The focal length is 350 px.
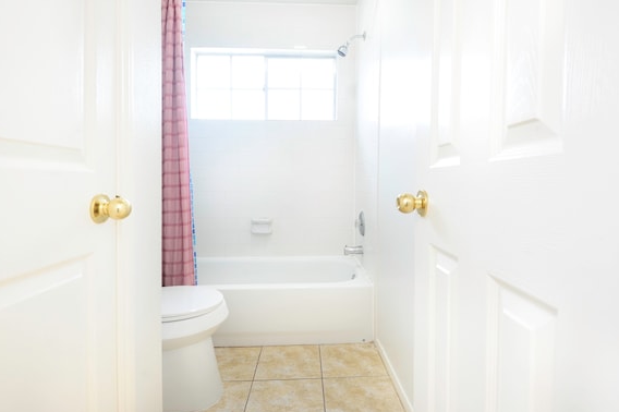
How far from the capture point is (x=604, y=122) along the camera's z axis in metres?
0.32

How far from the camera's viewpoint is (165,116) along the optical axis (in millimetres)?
2049

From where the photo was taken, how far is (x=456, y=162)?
64 cm

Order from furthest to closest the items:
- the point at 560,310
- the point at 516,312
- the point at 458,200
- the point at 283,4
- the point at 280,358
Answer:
the point at 283,4 > the point at 280,358 > the point at 458,200 > the point at 516,312 > the point at 560,310

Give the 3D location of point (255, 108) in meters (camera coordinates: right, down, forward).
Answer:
(-0.46, -0.85, 3.04)

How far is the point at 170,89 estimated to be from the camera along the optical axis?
2049 millimetres

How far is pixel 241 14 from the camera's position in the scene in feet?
9.17

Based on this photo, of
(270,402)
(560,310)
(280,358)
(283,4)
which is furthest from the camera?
(283,4)

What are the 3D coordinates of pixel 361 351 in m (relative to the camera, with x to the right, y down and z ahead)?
(0.30, 0.84, 2.05)

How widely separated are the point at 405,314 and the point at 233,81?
94.0 inches

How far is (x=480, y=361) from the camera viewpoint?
1.81 feet

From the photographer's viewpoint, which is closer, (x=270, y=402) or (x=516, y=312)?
(x=516, y=312)

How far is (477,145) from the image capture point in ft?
1.82

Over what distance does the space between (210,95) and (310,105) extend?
0.85 m

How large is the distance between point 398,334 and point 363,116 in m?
1.57

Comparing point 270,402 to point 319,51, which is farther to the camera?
point 319,51

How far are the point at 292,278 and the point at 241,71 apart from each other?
180cm

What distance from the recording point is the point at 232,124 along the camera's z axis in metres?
2.89

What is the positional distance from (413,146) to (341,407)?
115cm

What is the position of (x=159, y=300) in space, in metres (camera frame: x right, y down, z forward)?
(-0.44, 0.28, 1.07)

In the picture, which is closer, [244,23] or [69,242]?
[69,242]

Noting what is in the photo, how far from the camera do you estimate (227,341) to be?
2.13 m

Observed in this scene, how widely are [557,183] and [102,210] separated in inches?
29.8
